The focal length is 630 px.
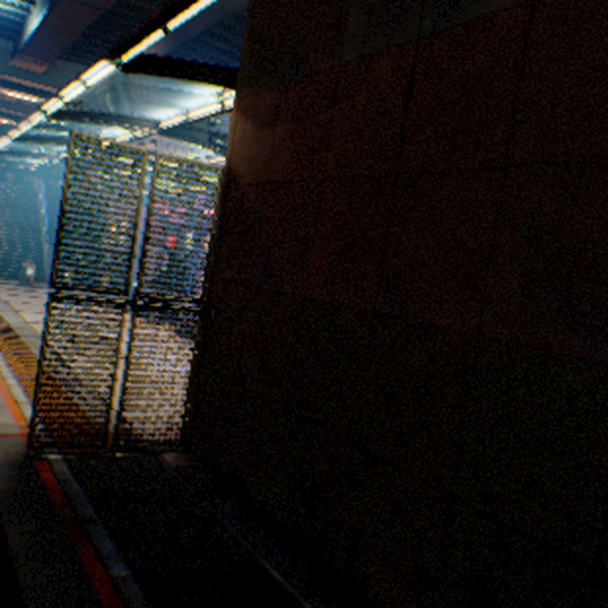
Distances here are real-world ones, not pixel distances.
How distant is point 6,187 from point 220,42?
2123cm

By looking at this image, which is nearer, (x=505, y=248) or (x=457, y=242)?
(x=505, y=248)

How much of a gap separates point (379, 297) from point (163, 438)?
237 inches

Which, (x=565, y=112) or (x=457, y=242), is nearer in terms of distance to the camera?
(x=565, y=112)

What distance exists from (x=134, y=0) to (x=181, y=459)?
94.0ft

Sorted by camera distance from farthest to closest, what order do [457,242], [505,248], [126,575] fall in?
1. [126,575]
2. [457,242]
3. [505,248]

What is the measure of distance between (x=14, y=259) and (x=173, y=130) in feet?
88.4

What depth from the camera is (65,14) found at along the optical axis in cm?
3094

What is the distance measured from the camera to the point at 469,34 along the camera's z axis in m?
6.10

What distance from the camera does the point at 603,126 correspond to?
15.6 feet

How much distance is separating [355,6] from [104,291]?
18.2 ft

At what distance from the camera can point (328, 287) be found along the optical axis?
775 cm

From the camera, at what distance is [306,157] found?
27.9ft

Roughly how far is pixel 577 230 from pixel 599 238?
20 centimetres

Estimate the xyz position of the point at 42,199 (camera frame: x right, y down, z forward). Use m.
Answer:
(-18.98, -7.71, 46.25)

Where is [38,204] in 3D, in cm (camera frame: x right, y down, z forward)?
(-1950, -737, 4683)

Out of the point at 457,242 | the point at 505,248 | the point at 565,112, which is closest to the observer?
the point at 565,112

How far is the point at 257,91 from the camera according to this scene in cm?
1000

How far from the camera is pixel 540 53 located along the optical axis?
17.5ft

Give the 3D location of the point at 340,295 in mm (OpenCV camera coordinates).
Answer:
(449, -116, 7517)

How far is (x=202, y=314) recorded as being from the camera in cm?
1094

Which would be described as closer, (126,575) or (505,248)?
(505,248)

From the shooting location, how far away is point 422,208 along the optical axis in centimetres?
643
